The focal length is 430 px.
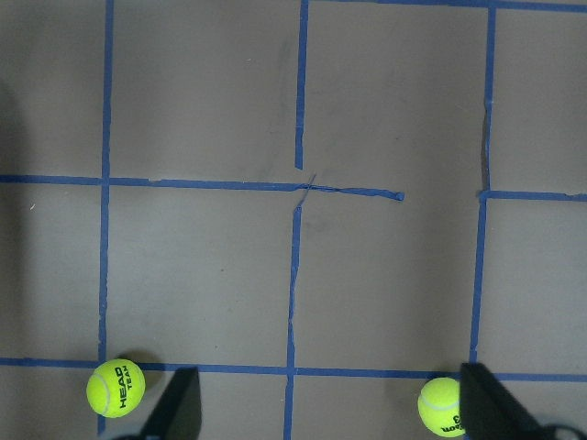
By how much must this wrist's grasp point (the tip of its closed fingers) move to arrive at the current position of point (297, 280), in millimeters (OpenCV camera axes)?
(-8, 19, 395)

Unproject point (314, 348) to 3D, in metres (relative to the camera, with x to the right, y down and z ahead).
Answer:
(0.026, 0.168, 0.562)

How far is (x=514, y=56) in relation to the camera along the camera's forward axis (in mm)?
539

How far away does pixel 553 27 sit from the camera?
53.7 centimetres

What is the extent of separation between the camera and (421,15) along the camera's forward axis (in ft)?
1.752

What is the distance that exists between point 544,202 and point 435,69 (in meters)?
0.224

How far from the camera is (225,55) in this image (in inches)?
21.01

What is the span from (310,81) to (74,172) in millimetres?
321

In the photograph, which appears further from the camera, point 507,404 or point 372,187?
point 372,187

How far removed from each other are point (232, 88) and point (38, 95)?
24.5cm

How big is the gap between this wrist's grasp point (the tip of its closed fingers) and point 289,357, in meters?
0.420

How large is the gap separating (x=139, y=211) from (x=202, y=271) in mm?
111

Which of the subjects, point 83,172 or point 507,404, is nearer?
point 507,404

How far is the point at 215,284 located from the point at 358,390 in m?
0.236

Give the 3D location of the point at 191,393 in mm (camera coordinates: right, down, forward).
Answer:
(-33, 55, 135)

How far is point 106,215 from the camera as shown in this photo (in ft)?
1.789

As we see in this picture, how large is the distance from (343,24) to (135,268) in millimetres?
408

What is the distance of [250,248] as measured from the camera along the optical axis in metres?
0.551

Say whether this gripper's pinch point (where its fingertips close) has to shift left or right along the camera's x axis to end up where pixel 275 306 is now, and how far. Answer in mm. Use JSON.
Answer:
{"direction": "left", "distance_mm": 37}

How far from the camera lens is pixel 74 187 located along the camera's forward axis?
542mm

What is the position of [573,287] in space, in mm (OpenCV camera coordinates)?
(370, 87, 561)

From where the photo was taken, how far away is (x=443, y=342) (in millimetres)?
564

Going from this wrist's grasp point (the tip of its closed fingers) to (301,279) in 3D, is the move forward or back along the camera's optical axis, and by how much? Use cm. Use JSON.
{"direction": "forward", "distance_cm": 39.5}

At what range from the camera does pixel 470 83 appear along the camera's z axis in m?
0.541
